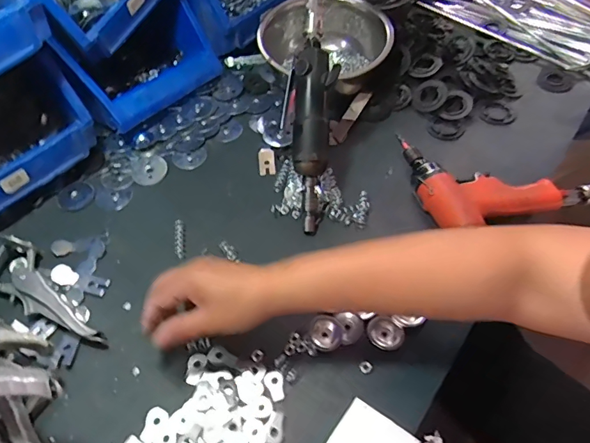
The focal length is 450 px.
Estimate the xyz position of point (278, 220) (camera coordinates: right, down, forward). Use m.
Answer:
(-0.020, -0.001, 0.528)

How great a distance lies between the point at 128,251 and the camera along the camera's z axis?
0.498m

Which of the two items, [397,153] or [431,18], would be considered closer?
[397,153]

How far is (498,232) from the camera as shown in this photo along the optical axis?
0.352 meters

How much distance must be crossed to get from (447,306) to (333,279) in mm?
93

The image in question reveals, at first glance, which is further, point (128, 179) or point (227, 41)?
point (227, 41)

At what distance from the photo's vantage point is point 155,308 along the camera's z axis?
0.365 metres

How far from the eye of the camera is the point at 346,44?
0.673 m

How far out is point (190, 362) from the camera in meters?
0.422

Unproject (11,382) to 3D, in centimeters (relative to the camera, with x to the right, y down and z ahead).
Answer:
(-20.5, 11.6, 30.9)

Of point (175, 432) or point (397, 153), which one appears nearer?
point (175, 432)

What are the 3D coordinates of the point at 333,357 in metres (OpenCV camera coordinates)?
(0.036, 0.128, 0.423)

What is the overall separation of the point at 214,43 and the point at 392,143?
1.037 ft

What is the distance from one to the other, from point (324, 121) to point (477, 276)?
9.25 inches

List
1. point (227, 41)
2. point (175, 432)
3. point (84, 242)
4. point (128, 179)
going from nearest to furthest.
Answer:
1. point (175, 432)
2. point (84, 242)
3. point (128, 179)
4. point (227, 41)

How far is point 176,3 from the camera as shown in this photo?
62.6 cm

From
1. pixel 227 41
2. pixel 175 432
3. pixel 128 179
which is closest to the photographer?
pixel 175 432

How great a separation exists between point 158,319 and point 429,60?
52.4 centimetres

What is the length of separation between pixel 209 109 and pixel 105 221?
0.223m

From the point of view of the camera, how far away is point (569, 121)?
0.624 m

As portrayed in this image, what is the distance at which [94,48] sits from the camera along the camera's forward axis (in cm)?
52.5

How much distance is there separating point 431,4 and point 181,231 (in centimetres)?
60.6

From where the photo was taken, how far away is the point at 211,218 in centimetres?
52.9
